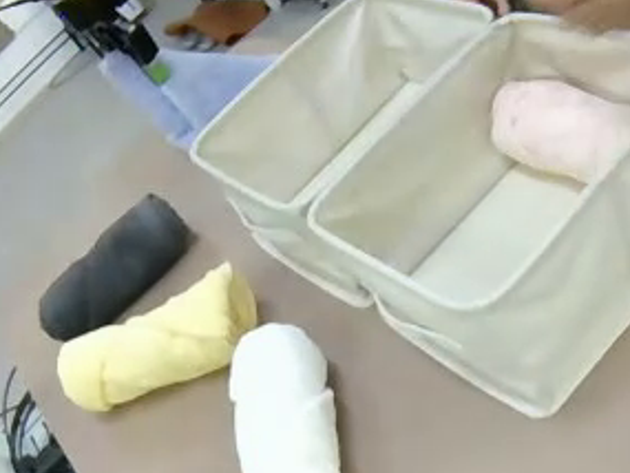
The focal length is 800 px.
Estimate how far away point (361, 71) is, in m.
0.88
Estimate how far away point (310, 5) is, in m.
3.13
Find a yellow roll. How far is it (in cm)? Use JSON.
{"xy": [182, 341], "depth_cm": 75.1}
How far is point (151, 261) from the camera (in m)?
0.91
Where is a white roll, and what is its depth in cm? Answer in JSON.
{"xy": [284, 403], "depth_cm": 63.8}
